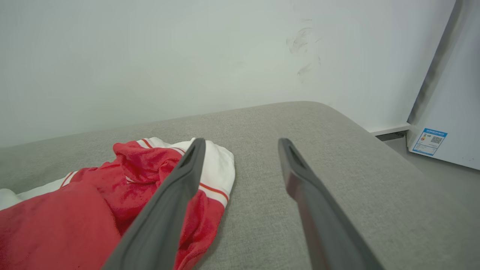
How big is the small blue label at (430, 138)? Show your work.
Actual span ≈ 10.1 cm
Endpoints: (421, 154), (436, 130)
Span in the image = √((436 - 421)² + (154 - 130)²) = 28 px
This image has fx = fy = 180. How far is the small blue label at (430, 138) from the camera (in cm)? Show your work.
Distance from the camera = focal length × actual span / span in the image = 180 × 10.1 / 28 = 64.9 cm
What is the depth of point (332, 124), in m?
0.350
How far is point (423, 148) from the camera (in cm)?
66.1
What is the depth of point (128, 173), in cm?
22.4
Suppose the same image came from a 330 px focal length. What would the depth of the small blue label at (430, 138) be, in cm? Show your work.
Distance from the camera = focal length × actual span / span in the image = 330 × 10.1 / 28 = 119.0 cm
